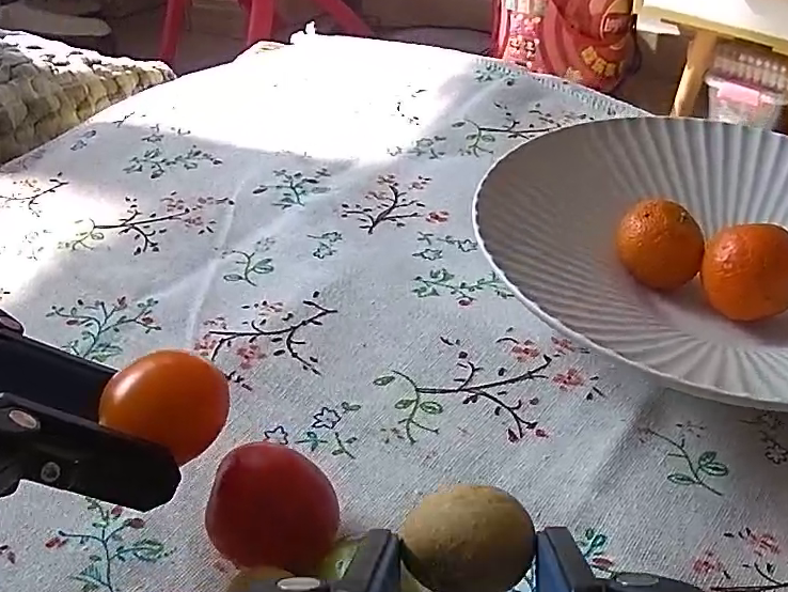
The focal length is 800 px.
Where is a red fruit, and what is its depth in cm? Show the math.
Location: (269, 504)
Opposite edges: (207, 501), (340, 512)
Span in pixels = √((340 - 207)² + (512 - 501)²) = 133 px
Actual span ≈ 3.7 cm
Distance from the camera = focal length · actual span / span in pixels = 800 · 3.7 / 133 = 22.3 cm
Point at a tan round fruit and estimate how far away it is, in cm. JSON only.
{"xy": [467, 541], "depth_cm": 13.8}
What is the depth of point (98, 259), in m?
0.333
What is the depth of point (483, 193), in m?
0.303
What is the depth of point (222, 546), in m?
0.205
